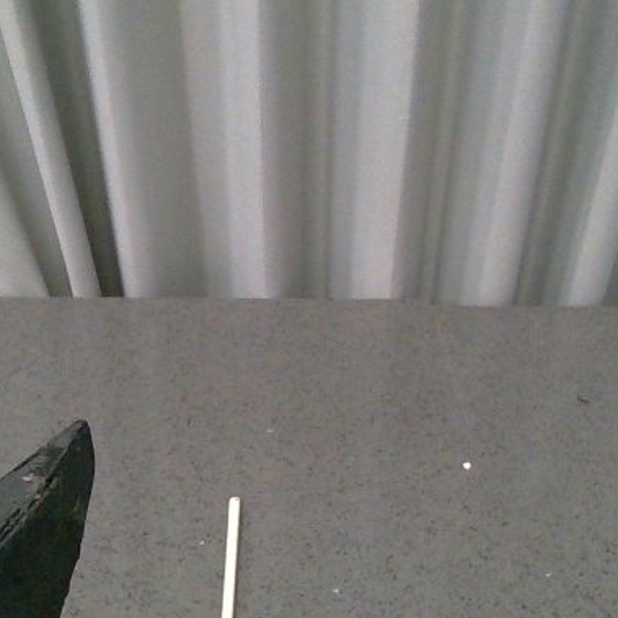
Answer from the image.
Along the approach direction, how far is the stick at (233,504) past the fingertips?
24.2 cm
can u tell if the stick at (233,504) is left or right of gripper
Left
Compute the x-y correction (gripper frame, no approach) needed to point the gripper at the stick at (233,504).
5.1 cm left, 28.5 cm down
